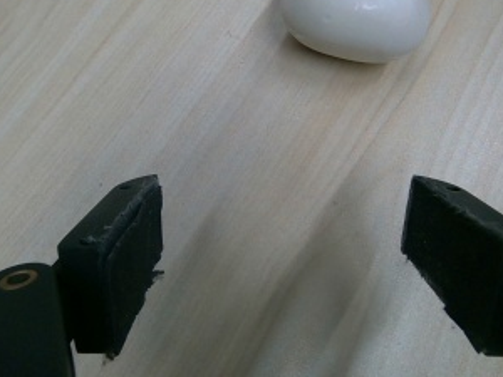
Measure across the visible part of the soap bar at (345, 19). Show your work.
Real size ~ 5.0 cm
Edge pixels: (284, 19), (430, 19)
Apparent size = 430 - 284 = 146 px
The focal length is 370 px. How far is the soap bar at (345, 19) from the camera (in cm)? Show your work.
Depth = focal length * real size / apparent size = 370 * 5.0 / 146 = 12.7 cm
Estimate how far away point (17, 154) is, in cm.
13.5
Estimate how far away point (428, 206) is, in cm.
8.6
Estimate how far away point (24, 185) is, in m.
0.13
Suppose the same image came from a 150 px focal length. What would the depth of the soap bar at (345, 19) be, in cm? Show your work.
Depth = focal length * real size / apparent size = 150 * 5.0 / 146 = 5.1 cm
